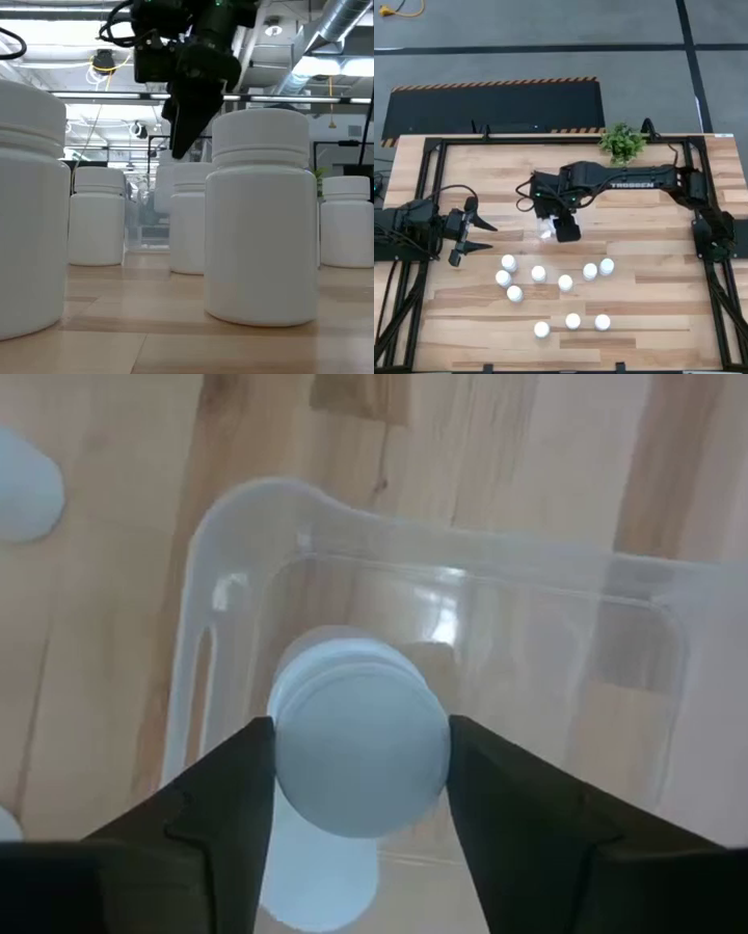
Still short of the basket at 599,581 after the jaws advance 50 mm straight ahead?
yes
how far is the basket at 599,581 off the gripper centerline, left or right in mm? Roughly is fine.
right 107 mm
How far above or below the gripper's pointing line does the basket at 599,581 sit in the in-hand camera in mm? Roughly is fine.
up 8 mm
